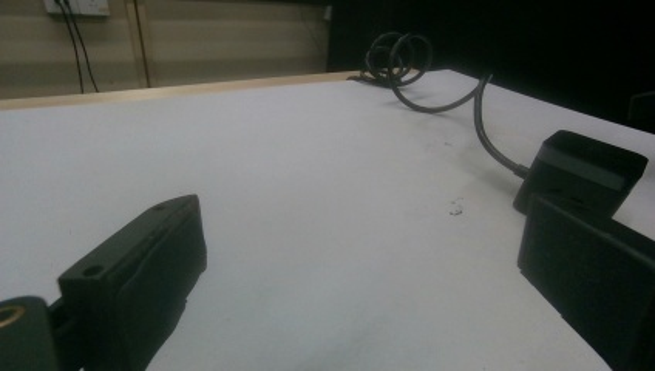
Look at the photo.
| the surface at x=593, y=87 observed depth | 71.5 centimetres. |
| the surface at x=563, y=285 distance from the cube at x=581, y=172 | 19.6 centimetres. |
| true distance the surface at x=603, y=207 to the surface at x=411, y=115 | 24.0 centimetres. |
| the cube at x=581, y=172 range from camera | 22.5 centimetres. |
| distance the surface at x=247, y=347 to the surface at x=217, y=163 | 16.2 centimetres. |
